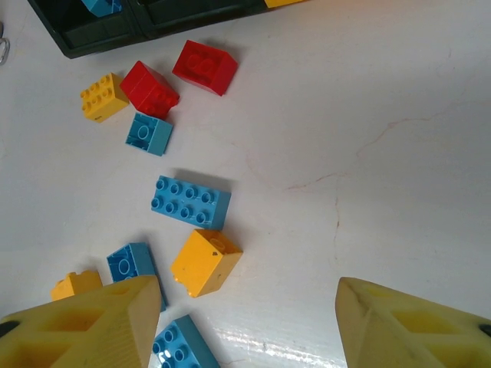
Which is farther from the fingertips of the gripper in this image, the yellow-orange lego near x=209, y=256 or the blue lego near x=200, y=206? The blue lego.
Would you say the red lego near x=207, y=67 sits to the right of the claw? Answer yes or no. No.
Say whether the yellow-orange lego near x=209, y=256 appears up or down from the red lego near x=207, y=67 in the image. Down.
